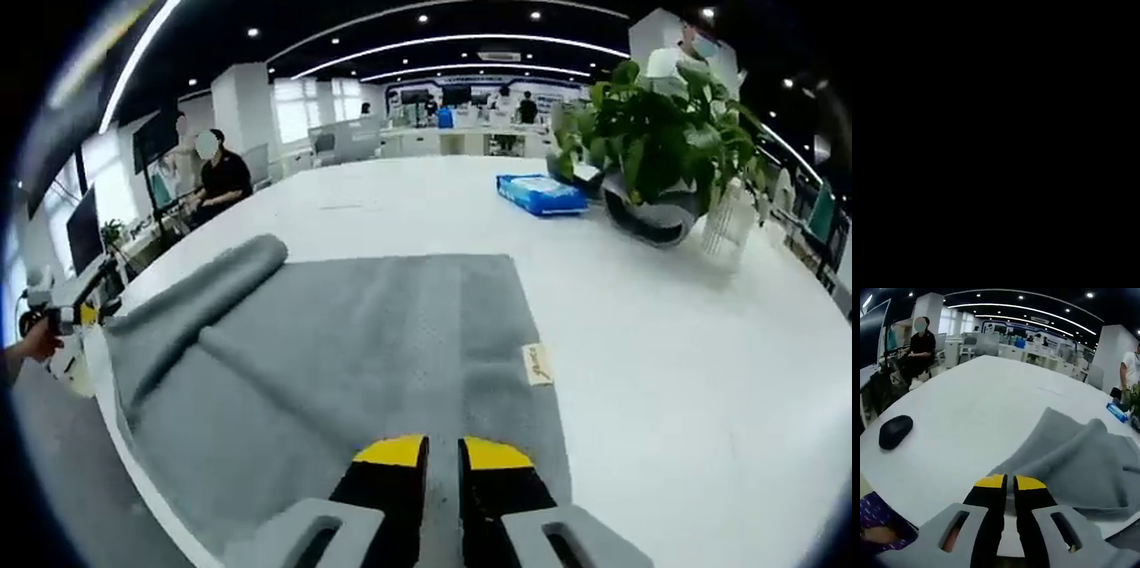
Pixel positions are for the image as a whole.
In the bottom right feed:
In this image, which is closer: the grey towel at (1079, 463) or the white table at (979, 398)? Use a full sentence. Comparing how far the grey towel at (1079, 463) and the white table at (979, 398) are from the camera, the nearer is the grey towel.
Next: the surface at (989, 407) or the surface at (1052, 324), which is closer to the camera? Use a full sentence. Checking the surface at (989, 407) against the surface at (1052, 324), the one with less depth is the surface at (989, 407).
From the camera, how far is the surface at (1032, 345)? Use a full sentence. The depth at the surface at (1032, 345) is 2.557 m.
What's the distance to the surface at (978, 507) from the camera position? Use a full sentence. The range from the camera to the surface at (978, 507) is 0.064 m.
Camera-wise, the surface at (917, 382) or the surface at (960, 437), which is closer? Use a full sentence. Between the surface at (917, 382) and the surface at (960, 437), the one more in the foreground is the surface at (960, 437).
